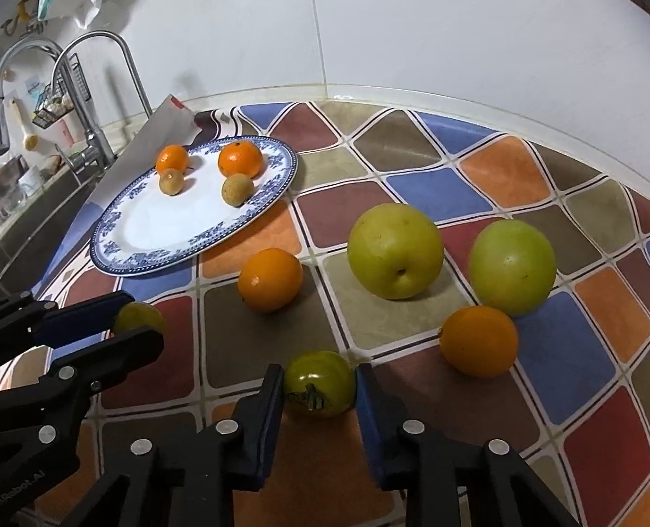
> Is it pixel column 256, row 287 or pixel column 349, row 478 that's farther from the camera?
Pixel column 256, row 287.
> Which of the two, pixel column 388, row 351 or pixel column 331, row 55, is further from the camera?
Pixel column 331, row 55.
> Which object has the greater depth, pixel column 417, row 390 or pixel column 247, row 201?
Pixel column 247, row 201.
> Work out how far pixel column 349, row 478 is from pixel column 388, row 351. Give it in centimeters.
6.2 cm.
